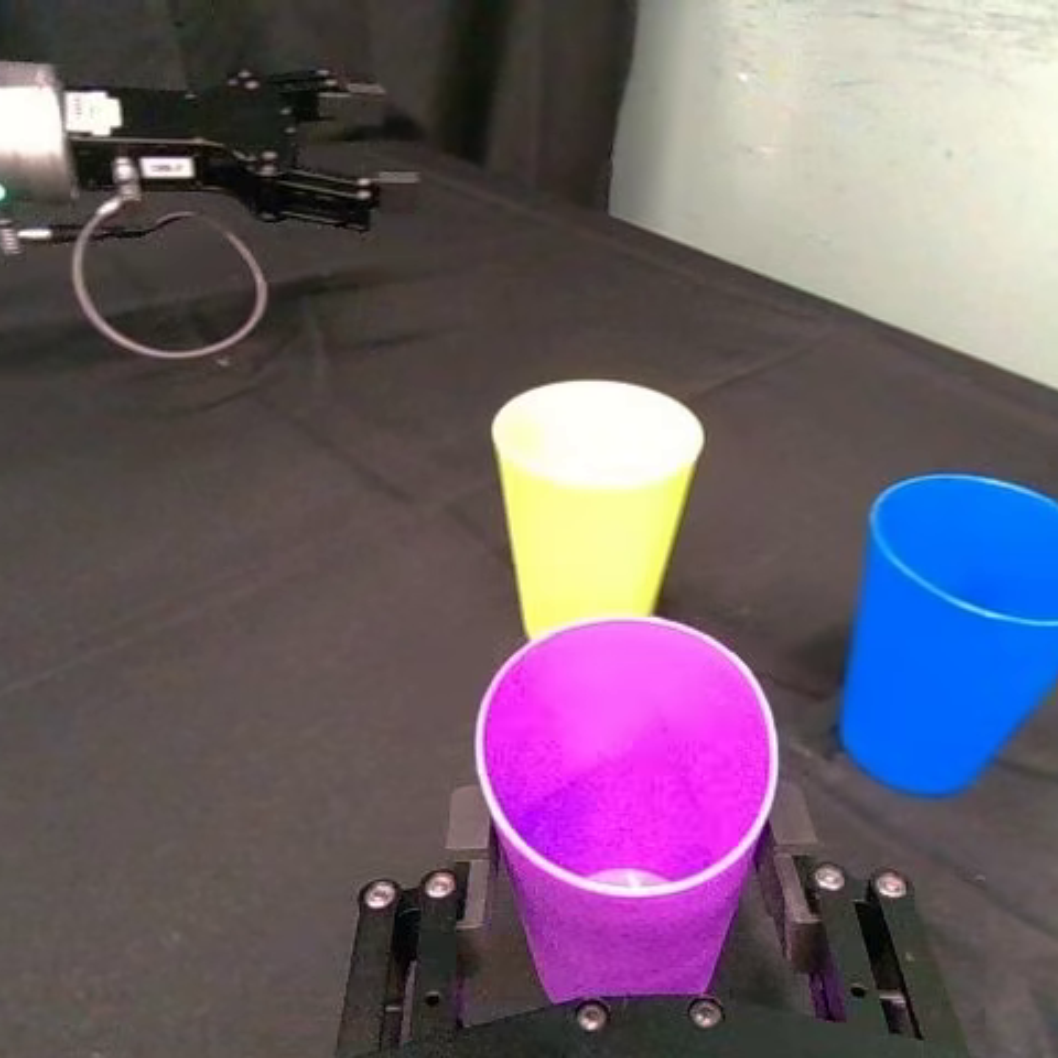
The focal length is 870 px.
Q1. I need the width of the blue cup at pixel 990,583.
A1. 5.9 cm

